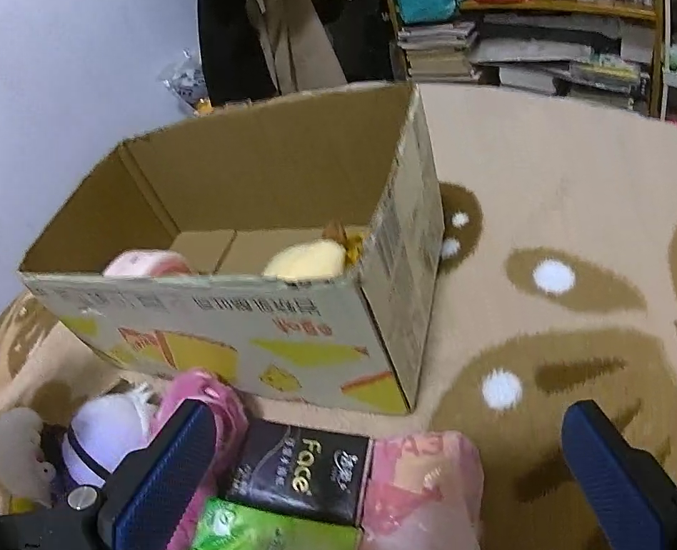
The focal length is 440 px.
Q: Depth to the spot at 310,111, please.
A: about 25.7 centimeters
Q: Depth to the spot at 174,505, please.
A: about 8.3 centimeters
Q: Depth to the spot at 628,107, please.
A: about 87.4 centimeters
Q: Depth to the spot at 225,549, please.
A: about 16.3 centimeters
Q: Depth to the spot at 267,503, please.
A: about 18.5 centimeters
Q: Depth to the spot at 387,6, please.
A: about 107.2 centimeters
